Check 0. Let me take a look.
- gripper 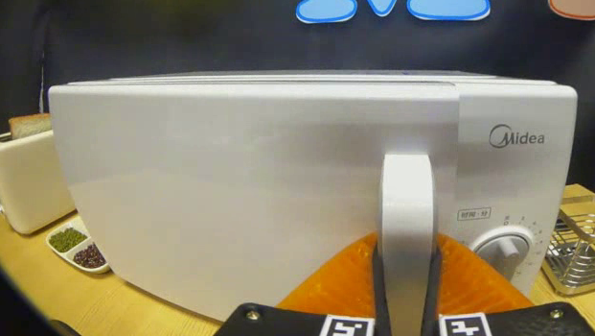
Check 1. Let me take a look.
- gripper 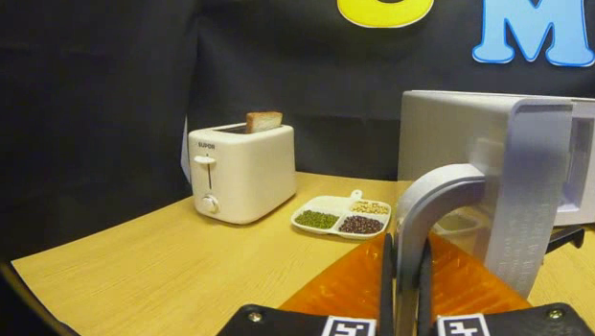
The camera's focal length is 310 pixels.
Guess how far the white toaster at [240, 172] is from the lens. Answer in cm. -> Approximately 50.3 cm.
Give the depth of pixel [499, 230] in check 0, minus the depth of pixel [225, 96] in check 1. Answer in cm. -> -77.3 cm.
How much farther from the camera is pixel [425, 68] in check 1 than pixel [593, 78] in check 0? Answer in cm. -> 32.3 cm.
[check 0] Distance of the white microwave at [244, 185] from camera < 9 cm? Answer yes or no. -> No.
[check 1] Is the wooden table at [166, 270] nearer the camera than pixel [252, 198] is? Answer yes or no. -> Yes.
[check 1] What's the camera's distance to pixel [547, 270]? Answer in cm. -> Approximately 28.0 cm.
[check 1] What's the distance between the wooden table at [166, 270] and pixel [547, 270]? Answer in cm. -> Approximately 47.3 cm.
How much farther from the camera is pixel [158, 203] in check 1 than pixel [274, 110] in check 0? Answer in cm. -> 74.4 cm.
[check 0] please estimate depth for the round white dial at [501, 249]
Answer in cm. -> Approximately 15.0 cm.
